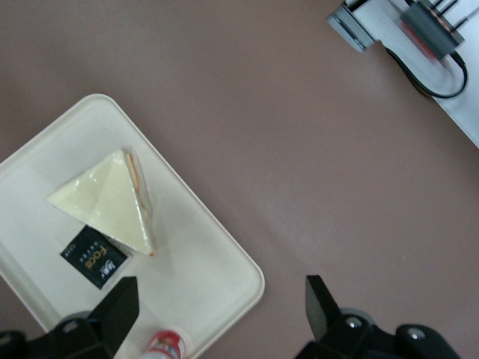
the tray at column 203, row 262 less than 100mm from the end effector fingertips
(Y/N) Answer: N.
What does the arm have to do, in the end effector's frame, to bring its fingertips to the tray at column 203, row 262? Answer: Left 47mm; down 93mm; forward 237mm.
